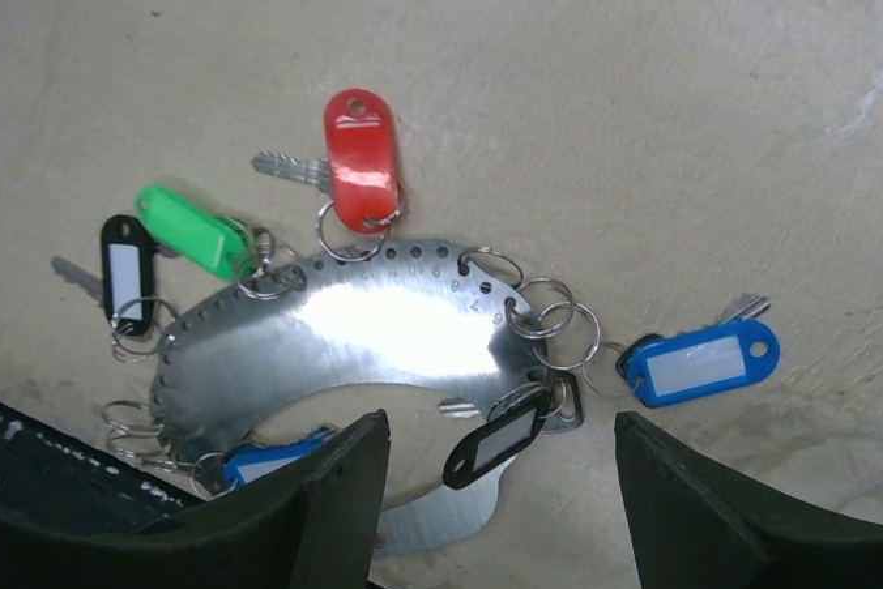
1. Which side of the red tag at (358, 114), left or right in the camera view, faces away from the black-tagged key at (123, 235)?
right
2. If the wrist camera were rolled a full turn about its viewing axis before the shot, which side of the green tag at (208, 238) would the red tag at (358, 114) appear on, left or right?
right
